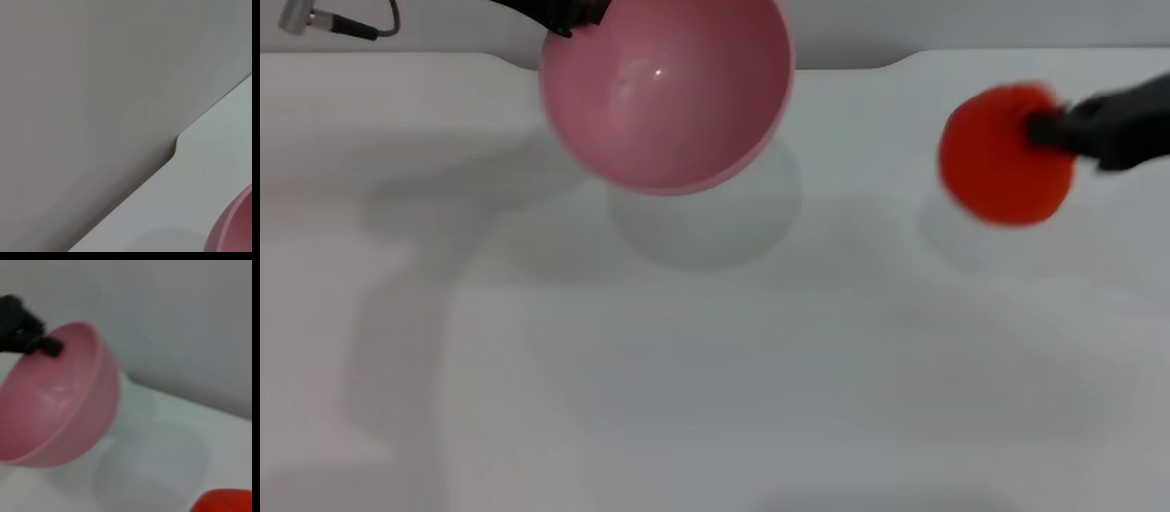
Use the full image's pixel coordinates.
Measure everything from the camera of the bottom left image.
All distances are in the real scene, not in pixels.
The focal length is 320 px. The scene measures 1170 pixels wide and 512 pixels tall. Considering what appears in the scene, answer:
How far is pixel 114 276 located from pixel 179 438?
0.866ft

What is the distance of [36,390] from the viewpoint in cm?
42.3

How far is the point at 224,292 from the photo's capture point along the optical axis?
15.37 inches

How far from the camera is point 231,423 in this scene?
1.518 feet

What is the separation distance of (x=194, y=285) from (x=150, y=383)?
8.85 inches

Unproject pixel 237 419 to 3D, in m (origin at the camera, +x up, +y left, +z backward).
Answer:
(-0.050, -0.165, -0.468)

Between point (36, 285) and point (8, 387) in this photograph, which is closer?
point (8, 387)

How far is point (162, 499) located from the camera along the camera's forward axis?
0.391 m

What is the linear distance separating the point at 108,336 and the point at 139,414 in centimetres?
16.5

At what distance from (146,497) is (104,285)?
0.327 m

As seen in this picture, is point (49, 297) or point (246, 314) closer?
point (246, 314)

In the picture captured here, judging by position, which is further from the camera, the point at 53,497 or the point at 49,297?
the point at 49,297

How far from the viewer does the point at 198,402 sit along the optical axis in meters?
0.534

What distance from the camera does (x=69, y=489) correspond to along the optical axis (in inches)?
17.23

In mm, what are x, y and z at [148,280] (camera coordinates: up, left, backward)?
(149, -32, -452)

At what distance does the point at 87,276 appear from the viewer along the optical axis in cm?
52.5

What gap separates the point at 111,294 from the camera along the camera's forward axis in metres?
0.516
